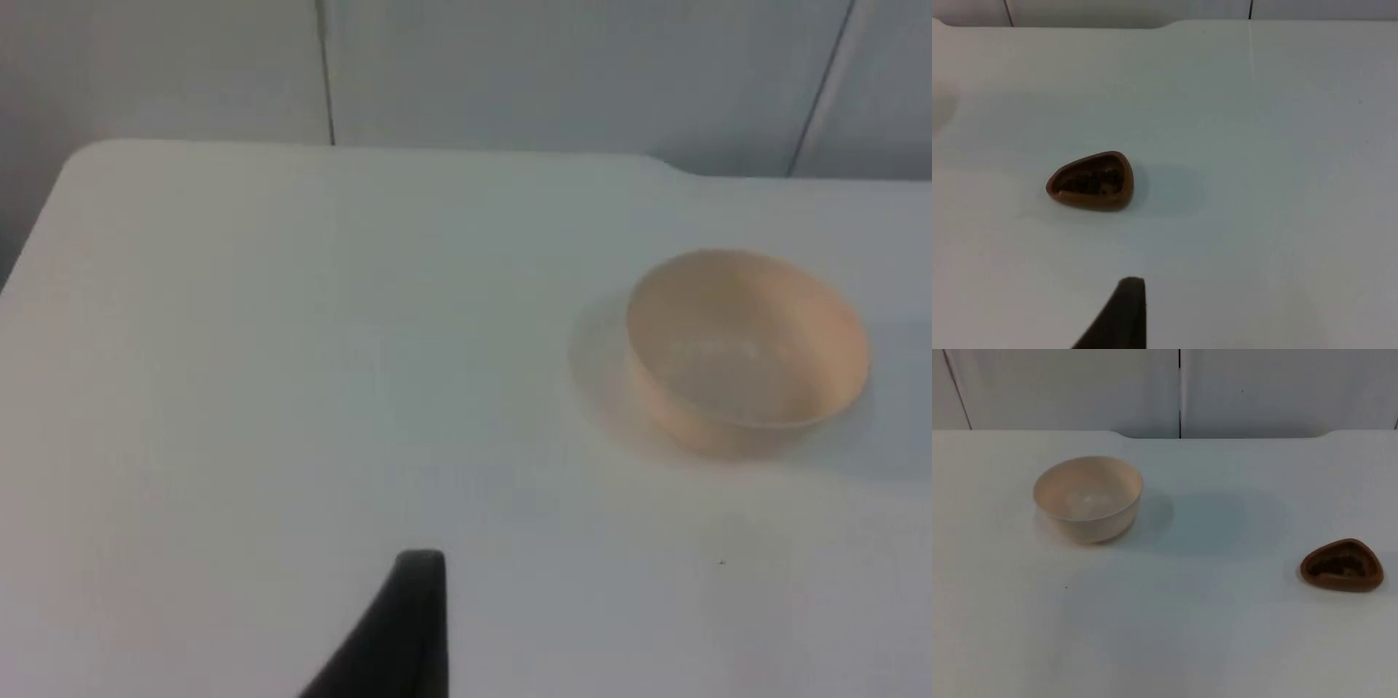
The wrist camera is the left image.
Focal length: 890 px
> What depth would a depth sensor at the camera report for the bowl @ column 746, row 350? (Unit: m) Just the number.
0.617
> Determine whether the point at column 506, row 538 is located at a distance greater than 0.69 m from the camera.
No
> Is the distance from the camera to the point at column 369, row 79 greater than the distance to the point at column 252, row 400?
Yes
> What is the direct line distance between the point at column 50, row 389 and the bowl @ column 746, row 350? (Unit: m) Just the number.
0.460
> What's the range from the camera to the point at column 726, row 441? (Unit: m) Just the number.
0.530
